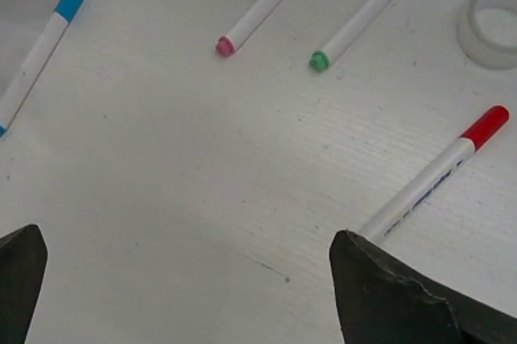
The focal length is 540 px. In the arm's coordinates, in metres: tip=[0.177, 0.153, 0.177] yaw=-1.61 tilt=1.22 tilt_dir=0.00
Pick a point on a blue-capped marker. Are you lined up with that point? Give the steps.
Blue-capped marker: pixel (14, 96)
Where the gripper would land if lowered straight down: (229, 305)
Error right in the image: about -0.140 m
Error up in the image: about 0.134 m
Image right, in the arm's axes = (cos(yaw), sin(yaw)) = (cos(-1.61), sin(-1.61)) = (-0.039, -0.999)
Image up, in the arm's axes = (-sin(yaw), cos(yaw)) = (0.999, -0.039)
Move = error right * image right + error up * image up = -0.140 * (-0.039, -0.999) + 0.134 * (0.999, -0.039) = (0.139, 0.135) m
New position = tip + move = (0.177, 0.153) + (0.139, 0.135) = (0.316, 0.288) m
Distance to move = sqrt(0.139^2 + 0.135^2) = 0.194 m
Lined up (within 0.02 m)? 0.194 >= 0.02, so no
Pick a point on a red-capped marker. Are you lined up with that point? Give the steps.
Red-capped marker: pixel (438, 172)
Where the gripper would land if lowered straight down: (229, 305)
Error right in the image: about 0.121 m
Error up in the image: about 0.074 m
Image right, in the arm's axes = (cos(yaw), sin(yaw)) = (cos(-1.61), sin(-1.61)) = (-0.039, -0.999)
Image up, in the arm's axes = (-sin(yaw), cos(yaw)) = (0.999, -0.039)
Move = error right * image right + error up * image up = 0.121 * (-0.039, -0.999) + 0.074 * (0.999, -0.039) = (0.069, -0.124) m
New position = tip + move = (0.177, 0.153) + (0.069, -0.124) = (0.246, 0.029) m
Distance to move = sqrt(0.069^2 + (-0.124)^2) = 0.142 m
Lined up (within 0.02 m)? 0.142 >= 0.02, so no
